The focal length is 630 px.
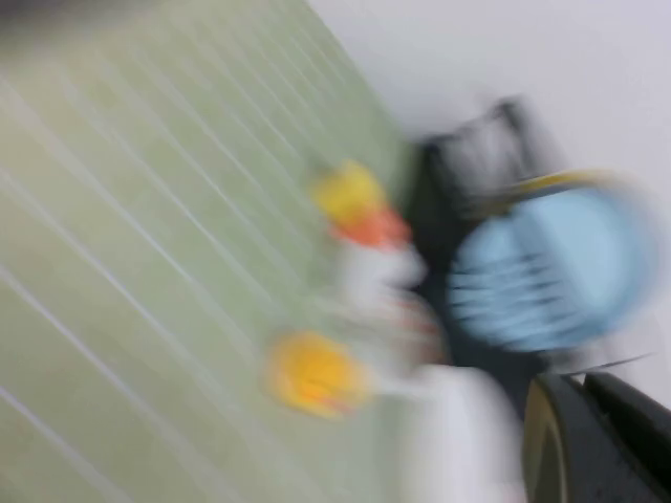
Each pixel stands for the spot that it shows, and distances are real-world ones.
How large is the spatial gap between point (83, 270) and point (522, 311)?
1.666 ft

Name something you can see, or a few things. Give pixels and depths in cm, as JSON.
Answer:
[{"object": "white plate", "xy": [452, 439], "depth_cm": 56.1}]

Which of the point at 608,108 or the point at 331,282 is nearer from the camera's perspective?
the point at 331,282

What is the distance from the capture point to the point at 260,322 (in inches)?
15.20

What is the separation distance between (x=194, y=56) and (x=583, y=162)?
0.516 metres

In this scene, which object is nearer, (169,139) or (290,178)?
(169,139)

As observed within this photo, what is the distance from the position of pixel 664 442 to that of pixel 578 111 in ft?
2.418

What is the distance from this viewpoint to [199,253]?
0.366 meters

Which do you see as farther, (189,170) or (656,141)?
(656,141)

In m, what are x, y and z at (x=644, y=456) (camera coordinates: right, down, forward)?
(0.043, 0.027, 0.088)

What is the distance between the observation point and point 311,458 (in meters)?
0.382

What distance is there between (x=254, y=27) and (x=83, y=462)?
1.399 ft

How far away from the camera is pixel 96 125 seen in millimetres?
346

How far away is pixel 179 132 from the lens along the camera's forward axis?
15.86 inches

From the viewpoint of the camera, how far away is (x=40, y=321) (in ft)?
0.867

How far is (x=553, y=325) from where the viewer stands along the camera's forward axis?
2.267ft

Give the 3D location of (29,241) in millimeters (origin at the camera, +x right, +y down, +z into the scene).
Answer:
(-131, -8, 277)

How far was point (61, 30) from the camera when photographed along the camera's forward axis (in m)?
0.365
